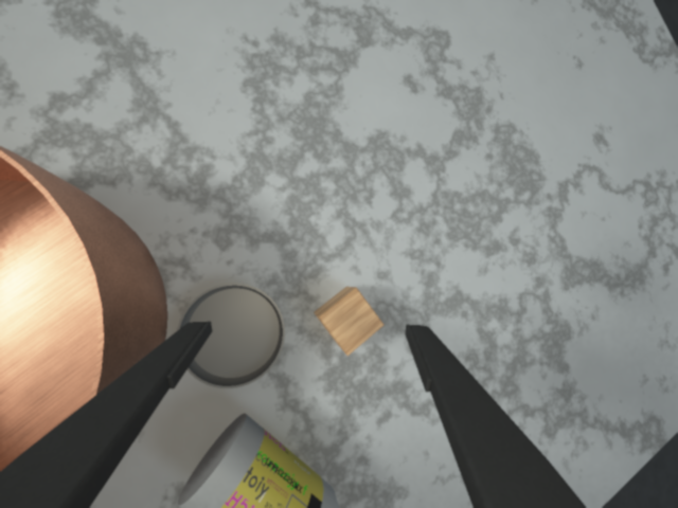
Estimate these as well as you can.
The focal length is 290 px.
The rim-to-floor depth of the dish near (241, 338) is 1 cm.
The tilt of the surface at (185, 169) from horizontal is 0 degrees.
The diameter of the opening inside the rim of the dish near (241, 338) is 7 cm.
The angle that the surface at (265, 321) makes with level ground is 0 degrees.
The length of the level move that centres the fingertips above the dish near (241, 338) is 5 cm.
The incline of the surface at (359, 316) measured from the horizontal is 0 degrees.
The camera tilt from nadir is 12 degrees.
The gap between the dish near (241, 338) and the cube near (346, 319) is 2 cm.
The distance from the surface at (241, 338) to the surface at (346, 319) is 8 cm.
